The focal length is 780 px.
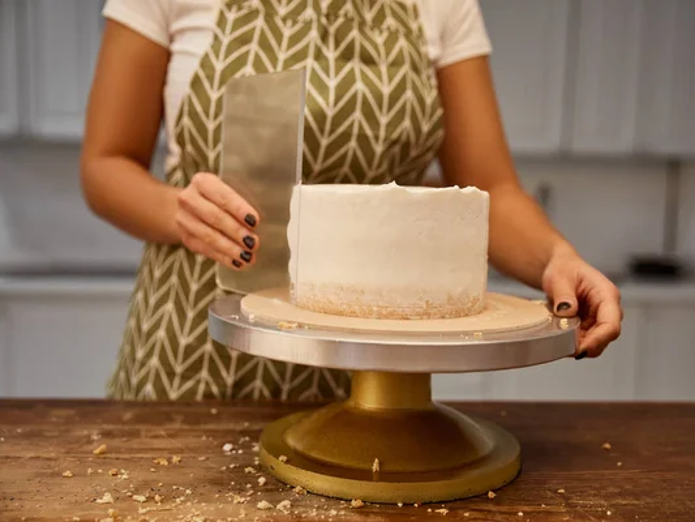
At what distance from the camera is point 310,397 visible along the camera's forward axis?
1208 mm

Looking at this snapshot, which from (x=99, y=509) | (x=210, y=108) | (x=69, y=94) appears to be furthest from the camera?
(x=69, y=94)

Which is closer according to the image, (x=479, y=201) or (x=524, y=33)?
(x=479, y=201)

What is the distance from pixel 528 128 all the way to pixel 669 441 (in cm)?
214

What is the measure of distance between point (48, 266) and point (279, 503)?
8.52 feet

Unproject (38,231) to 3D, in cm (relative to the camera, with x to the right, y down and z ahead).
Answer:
(-120, -11, 307)

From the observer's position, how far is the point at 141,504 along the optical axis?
0.72m

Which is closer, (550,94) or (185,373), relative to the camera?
(185,373)

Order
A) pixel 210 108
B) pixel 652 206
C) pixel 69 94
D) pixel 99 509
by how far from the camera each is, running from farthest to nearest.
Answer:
pixel 652 206
pixel 69 94
pixel 210 108
pixel 99 509

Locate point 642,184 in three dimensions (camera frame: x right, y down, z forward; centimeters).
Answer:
(124, -32, 327)

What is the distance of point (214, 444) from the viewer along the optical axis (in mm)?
903

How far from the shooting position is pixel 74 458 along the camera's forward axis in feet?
2.78

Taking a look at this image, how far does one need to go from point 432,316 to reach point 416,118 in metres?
0.51

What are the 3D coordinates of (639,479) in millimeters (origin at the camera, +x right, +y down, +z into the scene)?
(307, 230, 818)

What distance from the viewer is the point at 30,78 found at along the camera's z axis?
8.99 ft

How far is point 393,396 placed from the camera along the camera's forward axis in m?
0.84

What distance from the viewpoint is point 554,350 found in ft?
2.39

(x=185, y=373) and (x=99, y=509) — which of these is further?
(x=185, y=373)

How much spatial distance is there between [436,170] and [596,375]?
3.65 feet

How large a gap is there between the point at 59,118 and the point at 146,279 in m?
1.74

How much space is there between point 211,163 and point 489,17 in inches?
77.5

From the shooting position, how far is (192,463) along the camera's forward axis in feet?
2.74

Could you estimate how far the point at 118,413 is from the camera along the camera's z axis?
1016 mm
